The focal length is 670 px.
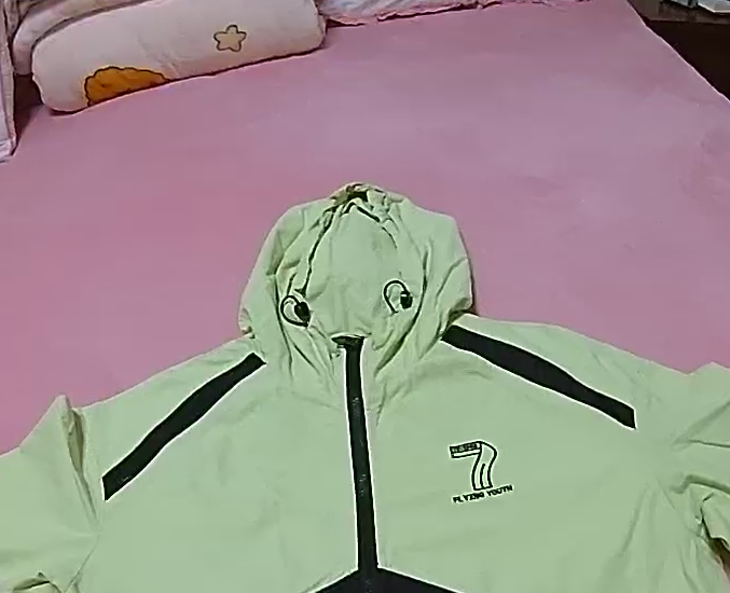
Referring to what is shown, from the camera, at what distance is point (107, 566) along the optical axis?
503mm

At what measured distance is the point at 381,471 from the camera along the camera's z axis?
0.562m

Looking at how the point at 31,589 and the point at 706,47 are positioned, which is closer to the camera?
the point at 31,589

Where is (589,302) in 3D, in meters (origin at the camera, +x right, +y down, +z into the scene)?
(0.239, 0.000, 0.688)

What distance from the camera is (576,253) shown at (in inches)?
29.63

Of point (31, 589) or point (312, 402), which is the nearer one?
point (31, 589)

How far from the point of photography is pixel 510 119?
3.381 ft

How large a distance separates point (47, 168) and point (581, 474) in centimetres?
111.2

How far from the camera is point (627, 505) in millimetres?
481

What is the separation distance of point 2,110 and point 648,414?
4.529ft

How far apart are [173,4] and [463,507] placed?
3.887 ft

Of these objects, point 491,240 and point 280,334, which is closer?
point 280,334

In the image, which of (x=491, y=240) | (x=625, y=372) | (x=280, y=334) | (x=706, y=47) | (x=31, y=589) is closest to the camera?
(x=31, y=589)

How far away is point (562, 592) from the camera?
1.443 ft

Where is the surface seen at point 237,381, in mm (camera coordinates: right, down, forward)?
(-127, 81, 651)

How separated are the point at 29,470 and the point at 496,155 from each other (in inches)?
28.84

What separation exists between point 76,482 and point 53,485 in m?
0.032

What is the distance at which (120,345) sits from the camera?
746 mm

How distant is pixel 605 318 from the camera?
0.666m

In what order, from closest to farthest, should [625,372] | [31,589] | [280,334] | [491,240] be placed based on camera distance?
[31,589]
[625,372]
[280,334]
[491,240]

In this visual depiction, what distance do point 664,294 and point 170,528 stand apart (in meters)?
0.563

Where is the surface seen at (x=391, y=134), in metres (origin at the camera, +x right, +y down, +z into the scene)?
(0.039, -0.260, 1.030)

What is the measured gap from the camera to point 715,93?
1086 mm
